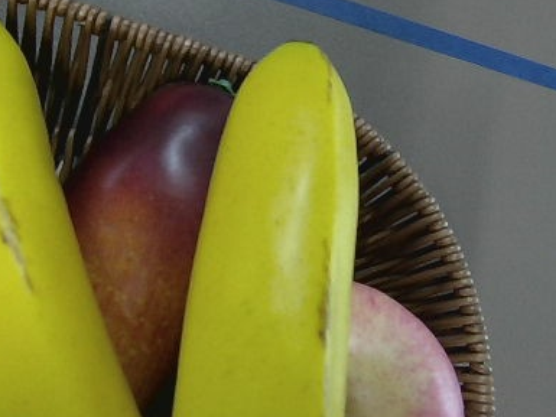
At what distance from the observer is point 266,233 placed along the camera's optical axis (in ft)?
0.507

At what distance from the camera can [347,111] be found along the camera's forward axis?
0.181 metres

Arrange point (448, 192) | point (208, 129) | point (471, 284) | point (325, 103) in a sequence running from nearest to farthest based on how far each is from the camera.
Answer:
point (325, 103) → point (208, 129) → point (471, 284) → point (448, 192)

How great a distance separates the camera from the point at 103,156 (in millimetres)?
196

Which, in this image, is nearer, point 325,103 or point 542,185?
point 325,103

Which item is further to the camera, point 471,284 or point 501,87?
point 501,87

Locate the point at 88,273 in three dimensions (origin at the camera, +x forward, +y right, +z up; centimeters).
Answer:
(18.2, -5.2, -1.8)

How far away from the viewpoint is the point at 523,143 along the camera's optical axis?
0.301 m

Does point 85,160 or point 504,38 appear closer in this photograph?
point 85,160

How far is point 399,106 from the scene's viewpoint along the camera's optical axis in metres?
0.288

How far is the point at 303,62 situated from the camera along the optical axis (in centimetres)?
18.3

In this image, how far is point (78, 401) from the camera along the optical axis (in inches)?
5.83

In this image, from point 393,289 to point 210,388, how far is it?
0.114m

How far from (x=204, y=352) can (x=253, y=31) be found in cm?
16.5

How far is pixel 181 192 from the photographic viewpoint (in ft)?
0.622

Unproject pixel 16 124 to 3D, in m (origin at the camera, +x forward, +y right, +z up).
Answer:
(0.168, -0.067, 0.022)

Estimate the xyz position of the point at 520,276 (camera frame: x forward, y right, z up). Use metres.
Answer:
(0.295, 0.104, -0.029)

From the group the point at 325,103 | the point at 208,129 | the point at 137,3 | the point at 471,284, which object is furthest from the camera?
the point at 137,3

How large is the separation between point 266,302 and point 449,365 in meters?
0.076

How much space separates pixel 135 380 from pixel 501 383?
173mm

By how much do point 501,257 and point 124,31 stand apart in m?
0.184

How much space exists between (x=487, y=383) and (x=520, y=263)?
0.265 ft

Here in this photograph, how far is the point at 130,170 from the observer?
0.624 ft
